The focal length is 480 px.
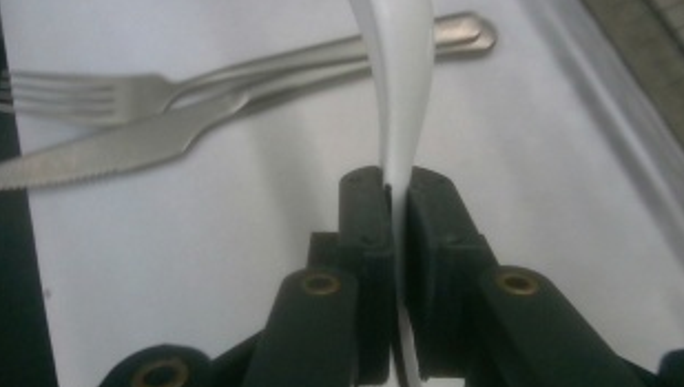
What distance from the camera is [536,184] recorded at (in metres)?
0.184

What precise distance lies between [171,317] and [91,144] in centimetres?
8.0

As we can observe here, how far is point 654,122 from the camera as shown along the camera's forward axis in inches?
7.34

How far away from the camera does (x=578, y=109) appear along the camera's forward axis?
191 millimetres

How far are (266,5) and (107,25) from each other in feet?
0.242

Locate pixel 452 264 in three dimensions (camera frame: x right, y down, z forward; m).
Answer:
(0.017, 0.011, 0.073)

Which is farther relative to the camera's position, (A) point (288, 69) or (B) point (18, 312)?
(B) point (18, 312)

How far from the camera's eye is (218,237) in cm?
18.9

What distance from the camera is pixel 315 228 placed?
0.612 ft

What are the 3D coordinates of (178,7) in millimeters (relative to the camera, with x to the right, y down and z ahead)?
(-75, -85, 217)

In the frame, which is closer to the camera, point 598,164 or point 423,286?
point 423,286

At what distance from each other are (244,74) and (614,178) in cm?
15.4

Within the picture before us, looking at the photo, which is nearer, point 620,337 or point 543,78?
point 620,337

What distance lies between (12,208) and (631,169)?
0.963 feet

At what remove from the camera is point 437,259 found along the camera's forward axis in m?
0.074

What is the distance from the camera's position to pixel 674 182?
18.1 centimetres

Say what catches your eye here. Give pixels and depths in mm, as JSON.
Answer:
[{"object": "white spoon", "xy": [390, 29], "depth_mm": 84}]

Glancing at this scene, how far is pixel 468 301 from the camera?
0.239 ft
